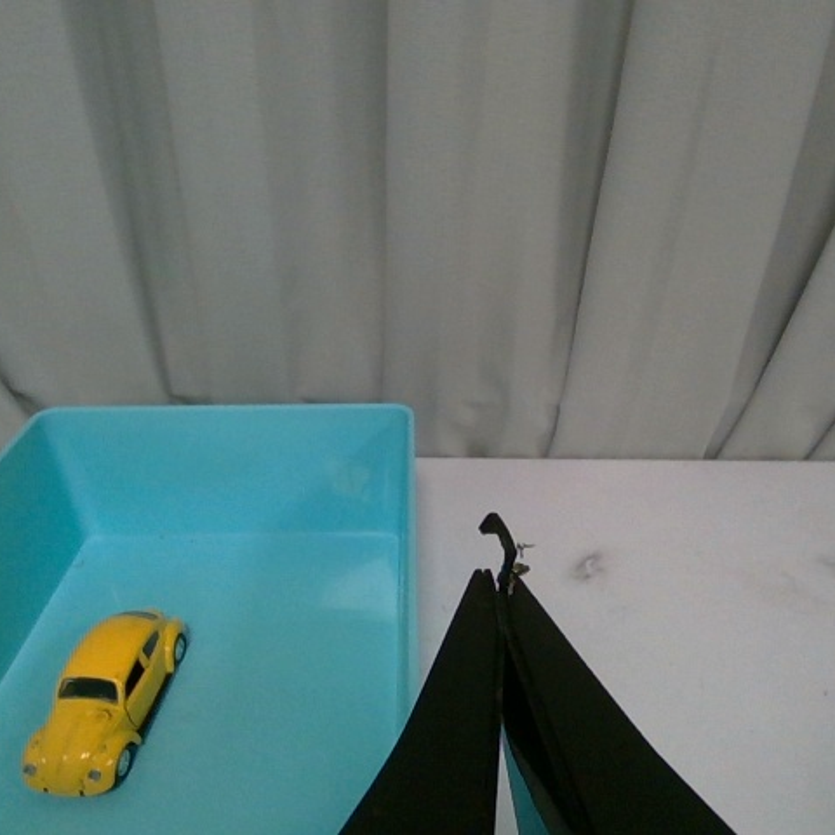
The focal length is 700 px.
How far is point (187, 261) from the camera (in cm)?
46.9
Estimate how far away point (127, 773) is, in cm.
33.9
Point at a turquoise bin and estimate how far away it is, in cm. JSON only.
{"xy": [258, 522], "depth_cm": 49.0}
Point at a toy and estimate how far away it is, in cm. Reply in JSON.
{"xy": [80, 755], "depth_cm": 31.6}
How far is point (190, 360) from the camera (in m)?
0.52
